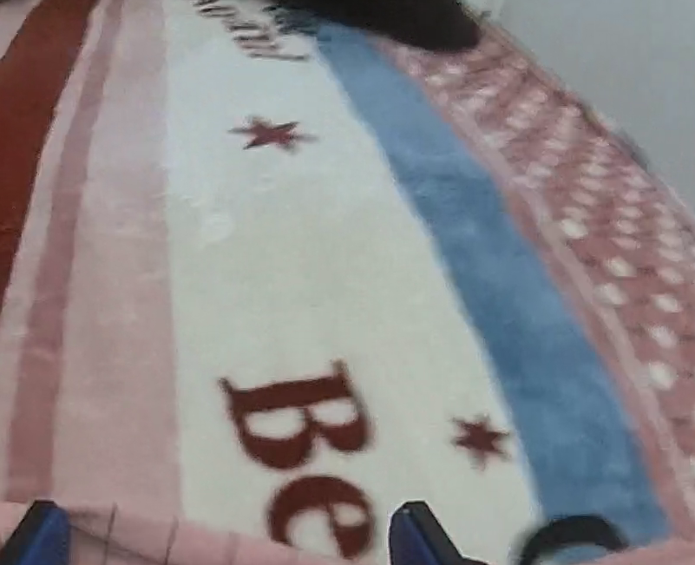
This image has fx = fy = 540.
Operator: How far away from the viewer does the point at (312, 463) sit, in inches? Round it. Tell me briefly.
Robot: Looking through the camera, the point at (312, 463) is about 7 inches away.
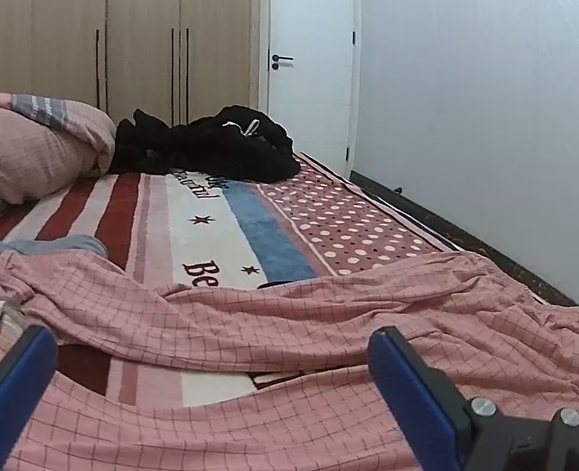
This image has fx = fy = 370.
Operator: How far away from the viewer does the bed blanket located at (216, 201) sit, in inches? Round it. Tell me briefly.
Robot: Looking through the camera, the bed blanket located at (216, 201) is about 34 inches away.
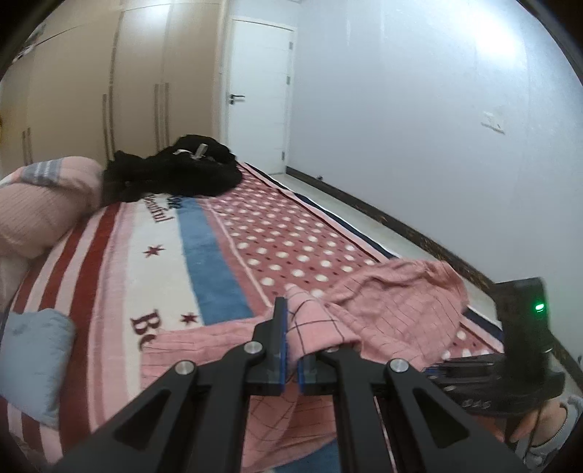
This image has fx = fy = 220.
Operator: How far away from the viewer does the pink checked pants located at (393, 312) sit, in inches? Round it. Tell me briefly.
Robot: Looking through the camera, the pink checked pants located at (393, 312) is about 12 inches away.
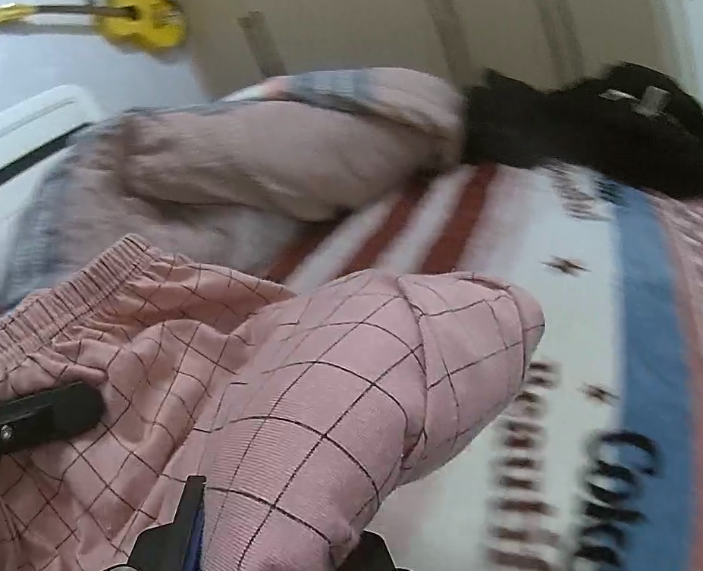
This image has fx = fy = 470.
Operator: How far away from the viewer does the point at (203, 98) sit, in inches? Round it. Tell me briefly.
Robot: Looking through the camera, the point at (203, 98) is about 89 inches away.
